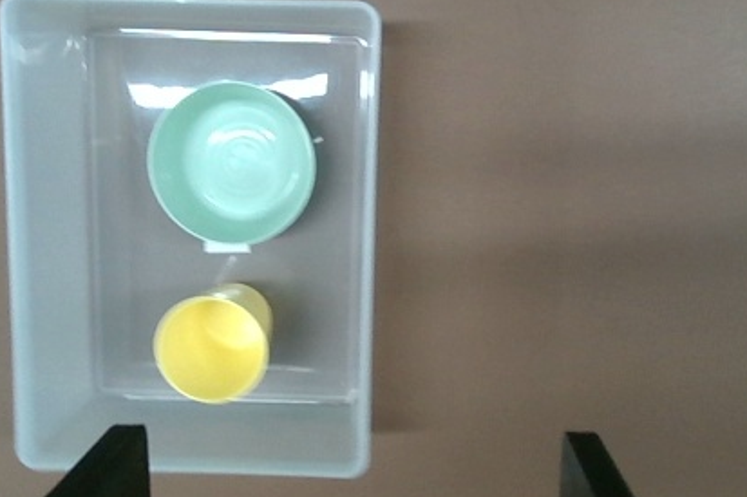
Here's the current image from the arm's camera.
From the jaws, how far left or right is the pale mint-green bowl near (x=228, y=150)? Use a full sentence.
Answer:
The sideways correction needed to align the end effector with the pale mint-green bowl is 13 centimeters left.
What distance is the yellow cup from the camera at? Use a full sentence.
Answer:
The camera is separated from the yellow cup by 53 centimeters.
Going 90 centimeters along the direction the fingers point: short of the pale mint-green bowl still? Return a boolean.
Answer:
false
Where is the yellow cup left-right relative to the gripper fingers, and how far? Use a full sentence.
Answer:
The side offset from the fingertips to the yellow cup works out to 13 centimeters left.
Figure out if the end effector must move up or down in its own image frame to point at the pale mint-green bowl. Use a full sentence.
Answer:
To point straight at the pale mint-green bowl, the robot's hand shifts in its camera picture up.
